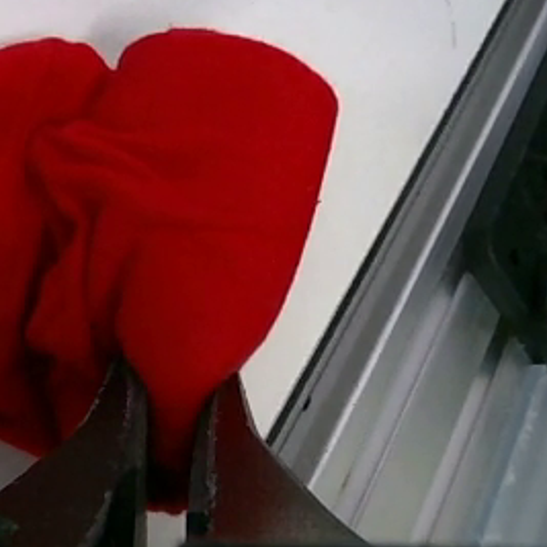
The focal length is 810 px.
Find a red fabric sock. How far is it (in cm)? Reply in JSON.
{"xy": [87, 214], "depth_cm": 13.8}
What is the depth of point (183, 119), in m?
0.143
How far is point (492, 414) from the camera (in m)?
0.248
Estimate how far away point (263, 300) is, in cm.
13.5
